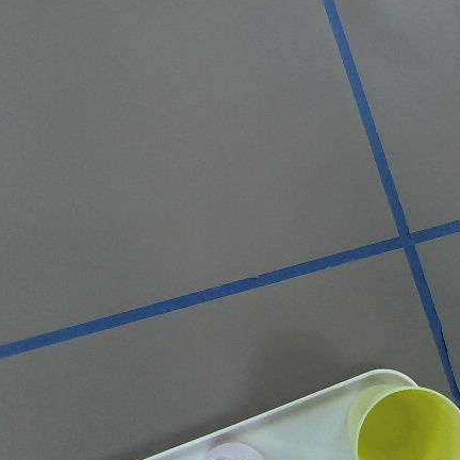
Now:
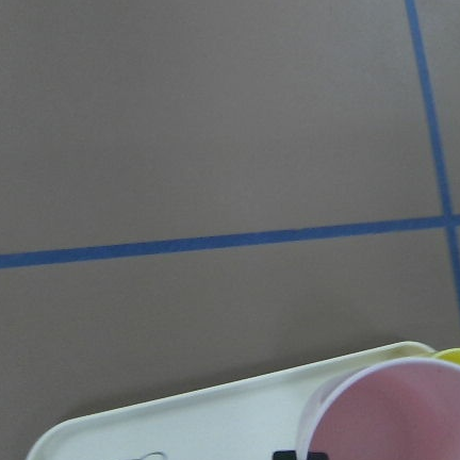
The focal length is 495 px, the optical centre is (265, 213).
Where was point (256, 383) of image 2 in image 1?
[237, 429]
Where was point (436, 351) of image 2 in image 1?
[407, 377]
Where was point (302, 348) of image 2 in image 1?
[278, 389]
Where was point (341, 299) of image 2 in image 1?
[309, 336]
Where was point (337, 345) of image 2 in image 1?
[310, 381]
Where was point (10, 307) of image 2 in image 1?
[10, 392]
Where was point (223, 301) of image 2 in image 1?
[196, 357]
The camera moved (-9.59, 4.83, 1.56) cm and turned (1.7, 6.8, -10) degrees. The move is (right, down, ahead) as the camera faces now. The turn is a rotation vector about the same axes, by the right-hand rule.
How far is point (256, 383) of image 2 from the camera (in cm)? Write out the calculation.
In image 1: (237, 429)
Lens distortion: small
Corrected for the turn = (237, 429) rotated by (-1.7, -6.8, 10) degrees = (137, 437)
Shift in x = 137 - 256 = -119 px
Pixels from centre = 137 - 265 = -128 px
Depth = (focal length · move right - pixels from centre · move ahead) / shift = (495 · (-9.59) - (-128) · 1.56) / (-119) = (-4747.05 - (-199.68)) / (-119) = -4547.37 / (-119) = 38.2 cm
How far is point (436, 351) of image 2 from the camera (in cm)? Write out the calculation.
In image 1: (407, 377)
Lens distortion: small
Corrected for the turn = (407, 377) rotated by (-1.7, -6.8, 10) degrees = (316, 406)
Shift in x = 316 - 436 = -120 px
Pixels from centre = 316 - 265 = 51 px
Depth = (focal length · move right - pixels from centre · move ahead) / shift = (495 · (-9.59) - 51 · 1.56) / (-120) = (-4747.05 - 79.56) / (-120) = -4826.61 / (-120) = 40.2 cm
